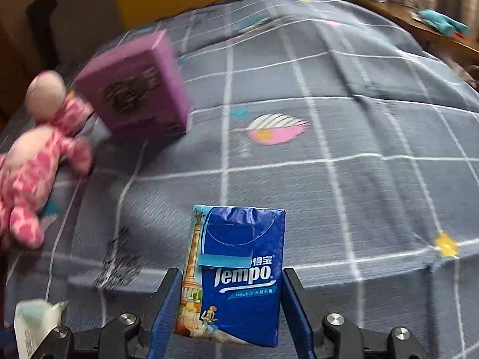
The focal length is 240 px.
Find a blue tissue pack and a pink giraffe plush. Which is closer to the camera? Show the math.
Blue tissue pack: at (230, 301), depth ~ 10.3 cm
Pink giraffe plush: at (30, 164), depth ~ 22.0 cm
Comparison: 10.3 < 22.0
Answer: blue tissue pack
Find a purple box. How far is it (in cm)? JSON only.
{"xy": [133, 85], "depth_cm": 20.8}
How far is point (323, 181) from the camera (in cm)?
20.7
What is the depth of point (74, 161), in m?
0.250
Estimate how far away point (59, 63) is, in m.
0.712
